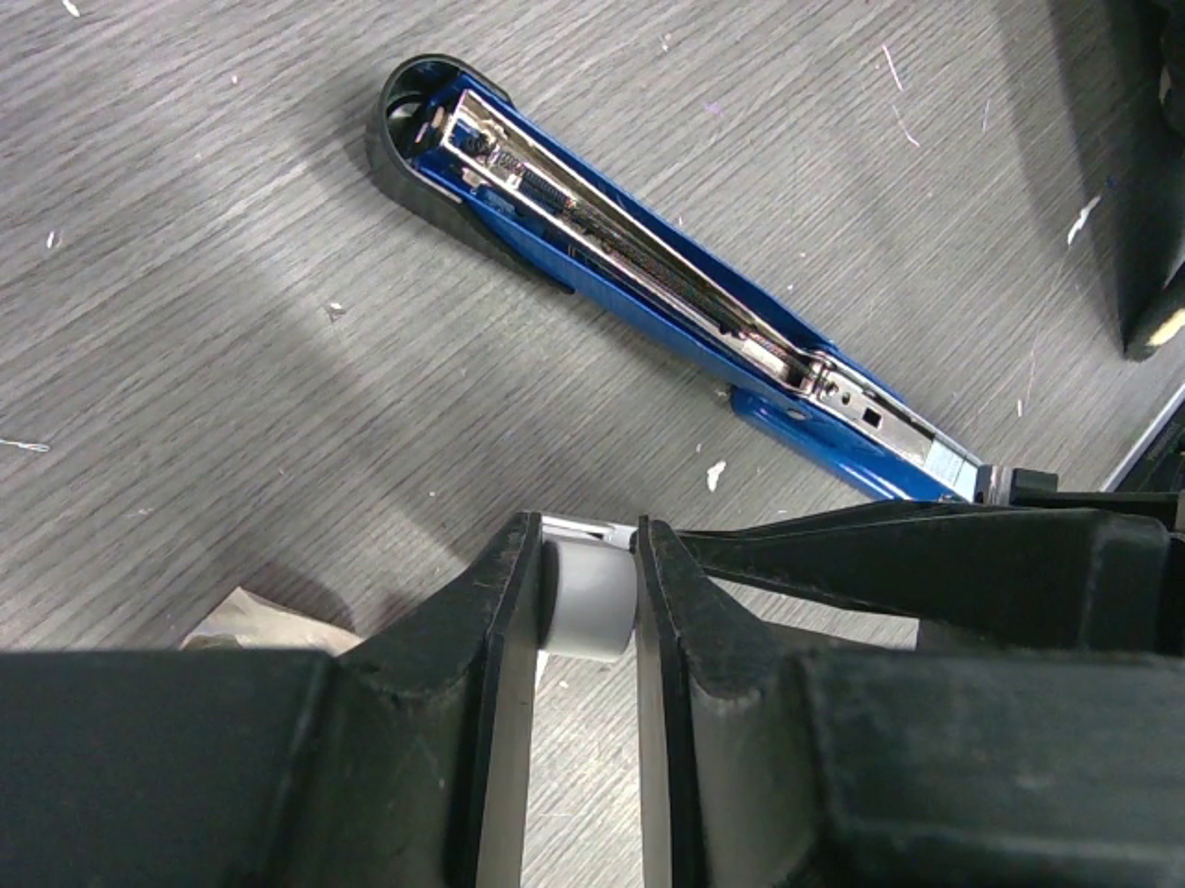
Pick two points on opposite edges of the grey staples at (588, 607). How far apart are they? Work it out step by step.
Actual size ≈ 2.2 cm
Edges: (588, 541), (588, 657)
Size in the image = 657 - 541 = 116 px
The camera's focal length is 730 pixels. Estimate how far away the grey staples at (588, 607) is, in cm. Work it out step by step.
Depth = focal length * actual size / size in the image = 730 * 2.2 / 116 = 13.8 cm
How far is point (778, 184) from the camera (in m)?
0.231
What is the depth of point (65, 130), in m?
0.136
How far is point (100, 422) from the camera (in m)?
0.148
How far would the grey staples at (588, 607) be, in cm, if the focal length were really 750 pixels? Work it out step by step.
Depth = focal length * actual size / size in the image = 750 * 2.2 / 116 = 14.2 cm
